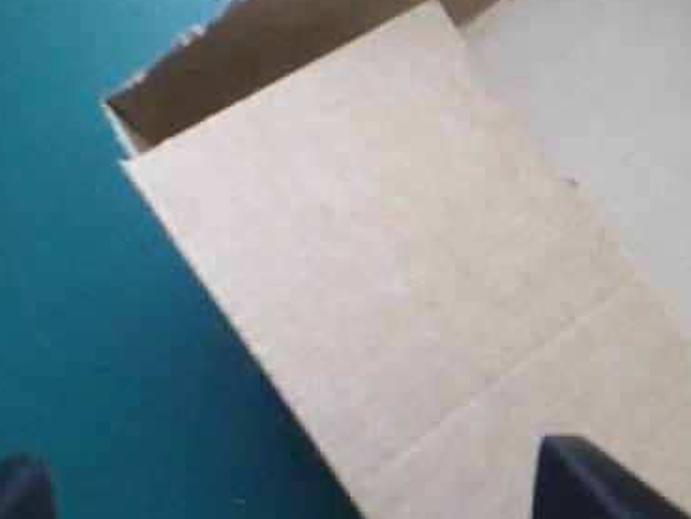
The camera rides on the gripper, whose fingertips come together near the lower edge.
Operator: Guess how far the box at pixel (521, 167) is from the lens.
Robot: 9.4 in
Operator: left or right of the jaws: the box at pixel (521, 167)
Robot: Right
